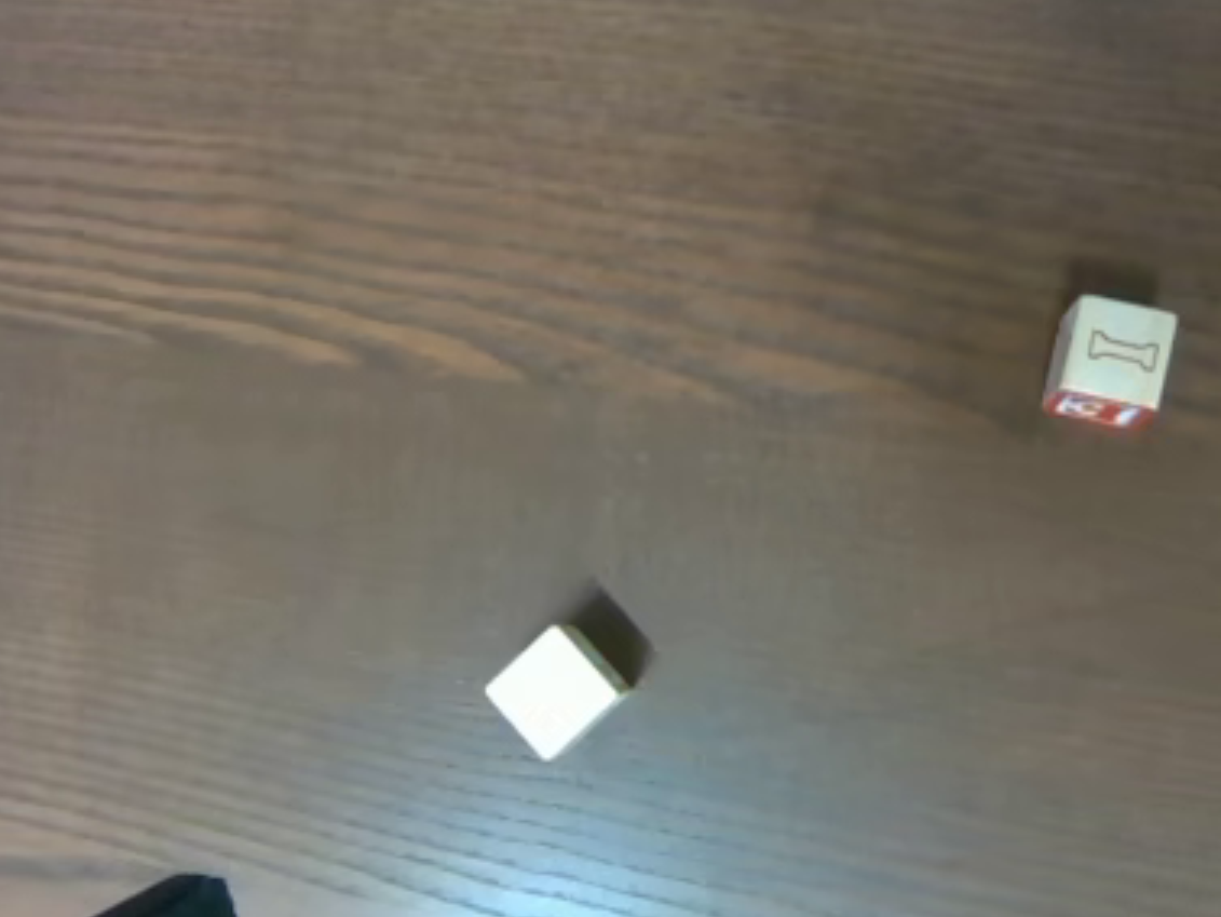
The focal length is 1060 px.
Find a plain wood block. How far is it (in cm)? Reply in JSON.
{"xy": [1112, 351], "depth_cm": 31.4}
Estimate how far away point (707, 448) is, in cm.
35.3
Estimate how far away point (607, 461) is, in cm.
35.6
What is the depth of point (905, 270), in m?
0.35
